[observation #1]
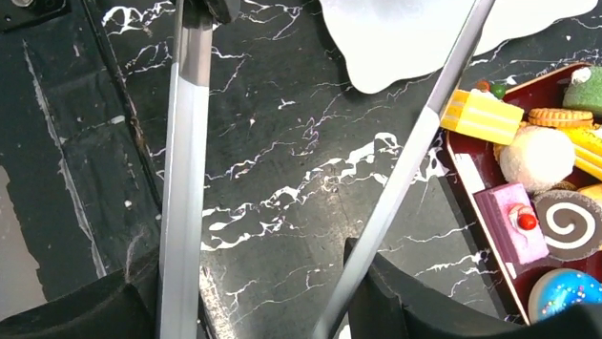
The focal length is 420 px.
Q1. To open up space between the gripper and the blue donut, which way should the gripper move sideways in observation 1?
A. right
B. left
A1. B. left

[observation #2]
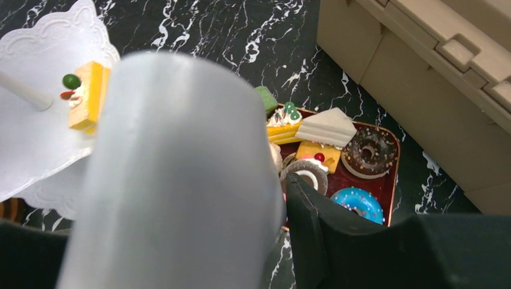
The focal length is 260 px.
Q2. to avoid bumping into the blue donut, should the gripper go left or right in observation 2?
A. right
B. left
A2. B. left

